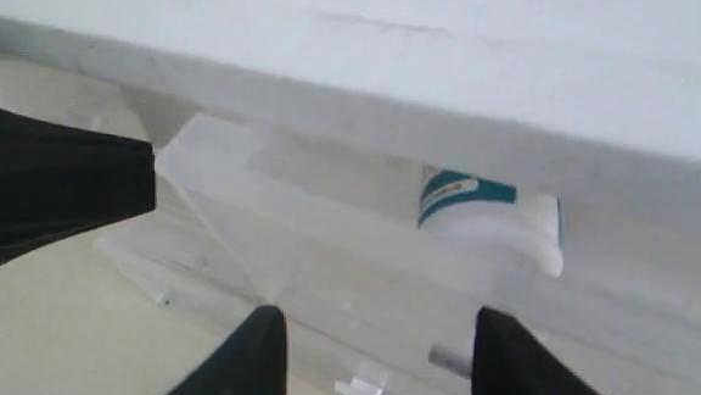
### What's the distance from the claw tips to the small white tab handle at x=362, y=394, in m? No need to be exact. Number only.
0.20

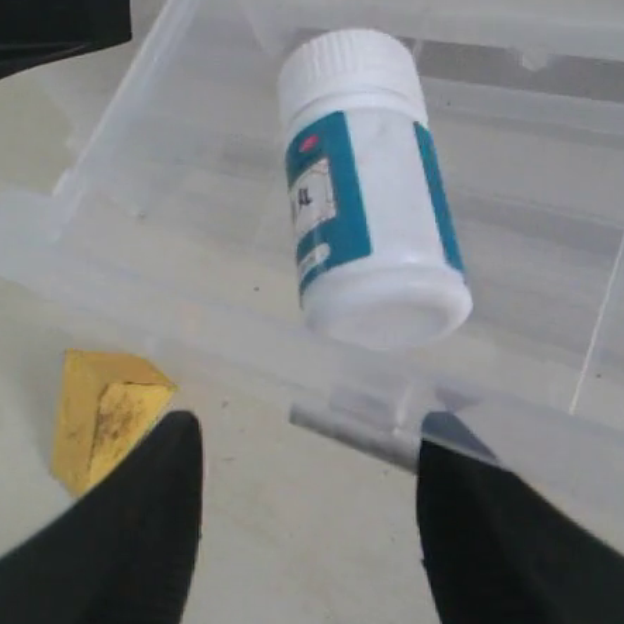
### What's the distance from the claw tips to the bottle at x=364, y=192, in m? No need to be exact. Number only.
0.05

